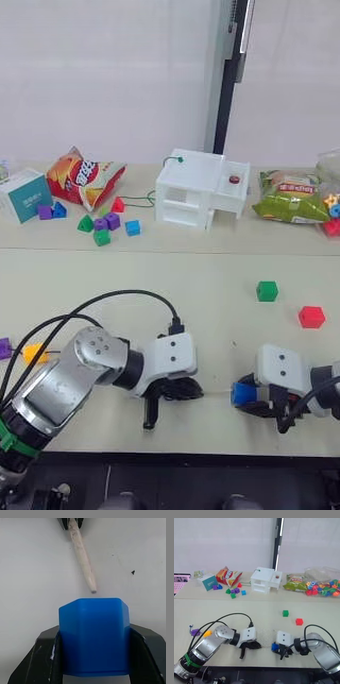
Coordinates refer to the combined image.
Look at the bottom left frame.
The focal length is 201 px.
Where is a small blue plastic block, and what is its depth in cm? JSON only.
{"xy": [95, 635], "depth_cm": 7.7}
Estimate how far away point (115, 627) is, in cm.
7.8
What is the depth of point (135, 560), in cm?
11.6
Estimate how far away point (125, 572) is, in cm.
11.3
